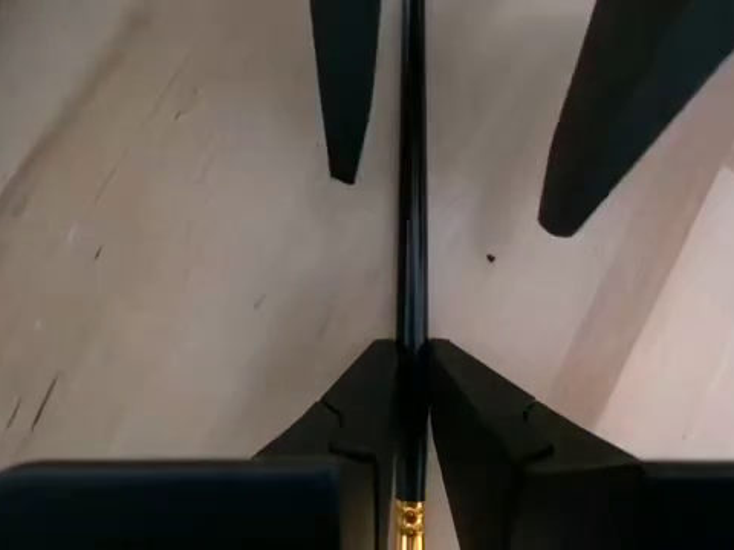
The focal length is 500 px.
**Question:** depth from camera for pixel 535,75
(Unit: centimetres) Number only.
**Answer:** 11.4

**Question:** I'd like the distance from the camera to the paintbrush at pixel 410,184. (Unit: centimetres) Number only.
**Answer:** 10.8

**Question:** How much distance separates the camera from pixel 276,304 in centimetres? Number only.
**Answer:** 10.5

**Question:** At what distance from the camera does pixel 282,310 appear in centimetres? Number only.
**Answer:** 10.5

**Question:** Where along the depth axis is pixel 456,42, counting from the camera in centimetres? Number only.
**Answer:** 11.3

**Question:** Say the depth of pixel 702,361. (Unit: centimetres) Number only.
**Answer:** 11.3

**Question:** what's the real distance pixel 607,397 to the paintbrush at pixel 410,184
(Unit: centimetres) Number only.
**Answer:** 6.5

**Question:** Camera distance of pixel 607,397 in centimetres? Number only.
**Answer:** 11.0

